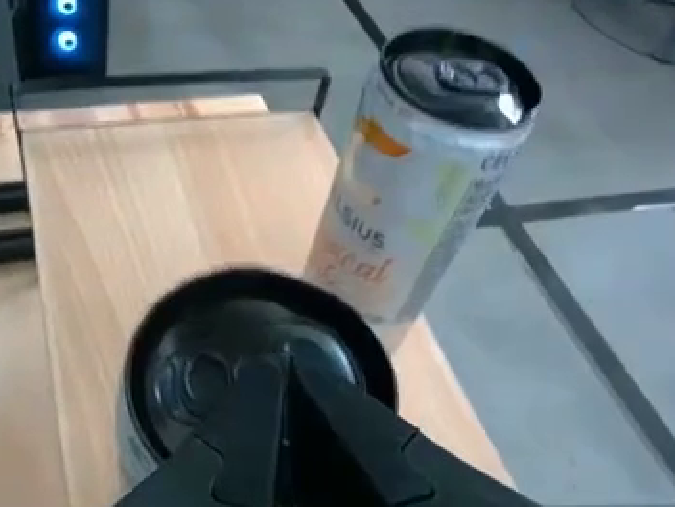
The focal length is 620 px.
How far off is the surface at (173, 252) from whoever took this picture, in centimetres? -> around 33.2 cm
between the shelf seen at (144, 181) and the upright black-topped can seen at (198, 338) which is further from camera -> the shelf
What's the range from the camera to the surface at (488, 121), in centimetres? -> around 20.5 cm
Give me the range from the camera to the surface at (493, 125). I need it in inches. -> around 8.1 in
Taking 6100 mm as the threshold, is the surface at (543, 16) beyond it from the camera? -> no
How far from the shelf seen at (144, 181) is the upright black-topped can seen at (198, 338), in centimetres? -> around 26.2 cm
